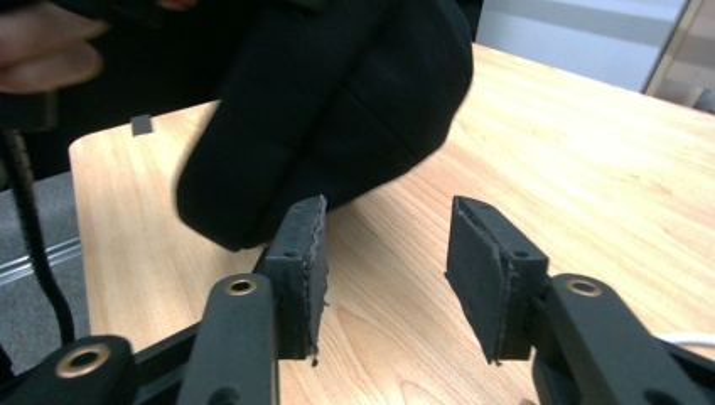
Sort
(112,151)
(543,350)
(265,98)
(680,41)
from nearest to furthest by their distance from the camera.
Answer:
(543,350) < (265,98) < (112,151) < (680,41)

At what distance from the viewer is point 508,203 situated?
29.2cm

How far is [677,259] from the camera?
243 millimetres

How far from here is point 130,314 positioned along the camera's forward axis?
223 millimetres

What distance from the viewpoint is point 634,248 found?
0.251m

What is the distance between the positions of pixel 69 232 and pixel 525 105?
139.1 centimetres

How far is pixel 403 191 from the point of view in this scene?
1.012 ft

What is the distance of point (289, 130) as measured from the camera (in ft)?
0.480

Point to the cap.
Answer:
(338,102)

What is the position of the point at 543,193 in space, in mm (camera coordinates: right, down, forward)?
(154, -7, 300)

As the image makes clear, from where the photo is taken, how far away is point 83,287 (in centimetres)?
101.5

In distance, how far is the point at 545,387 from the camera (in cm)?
6.4

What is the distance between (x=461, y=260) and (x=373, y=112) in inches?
3.12

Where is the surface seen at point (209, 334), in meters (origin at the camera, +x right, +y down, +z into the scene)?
(-0.023, 0.021, 0.057)

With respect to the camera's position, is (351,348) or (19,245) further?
(19,245)

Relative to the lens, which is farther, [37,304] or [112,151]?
[37,304]

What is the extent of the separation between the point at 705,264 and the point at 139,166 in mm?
462

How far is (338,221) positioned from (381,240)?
0.038 m
